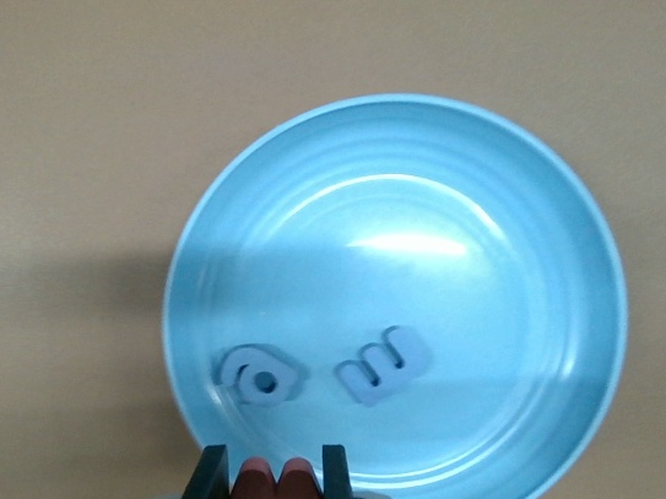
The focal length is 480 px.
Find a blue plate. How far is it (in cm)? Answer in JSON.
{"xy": [380, 220], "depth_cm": 21.7}
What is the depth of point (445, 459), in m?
0.224
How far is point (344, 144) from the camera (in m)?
0.207
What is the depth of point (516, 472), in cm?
21.4
